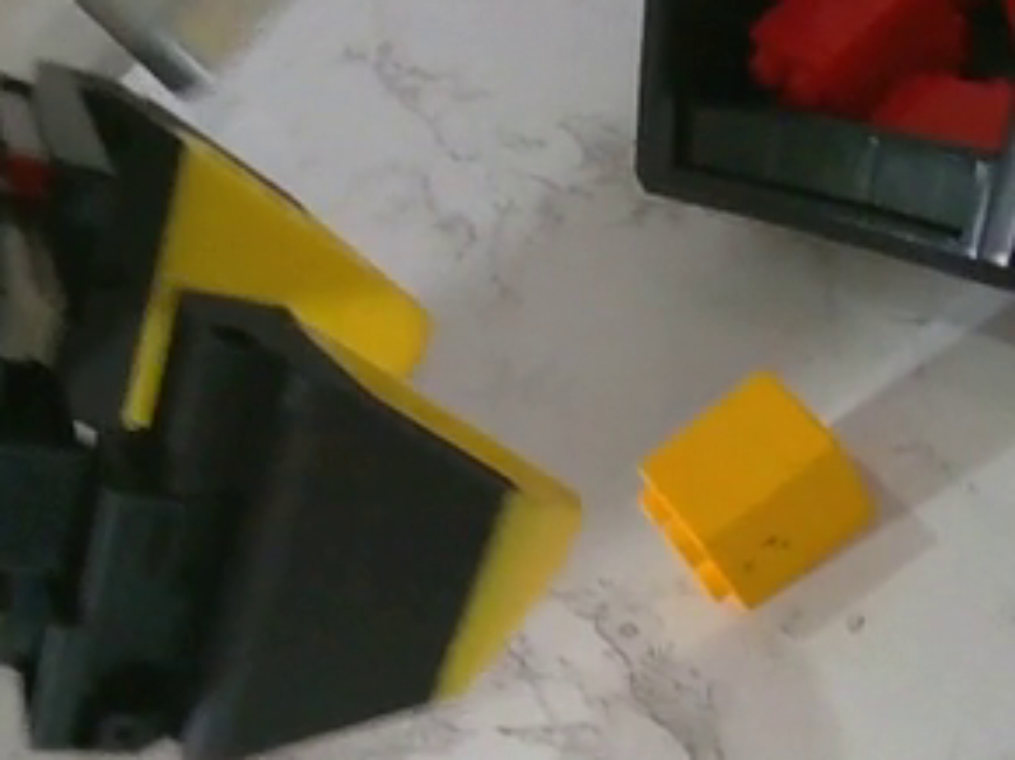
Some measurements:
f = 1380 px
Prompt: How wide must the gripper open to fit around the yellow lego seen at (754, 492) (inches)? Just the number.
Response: 1.6

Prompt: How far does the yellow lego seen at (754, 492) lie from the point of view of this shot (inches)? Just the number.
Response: 12.1

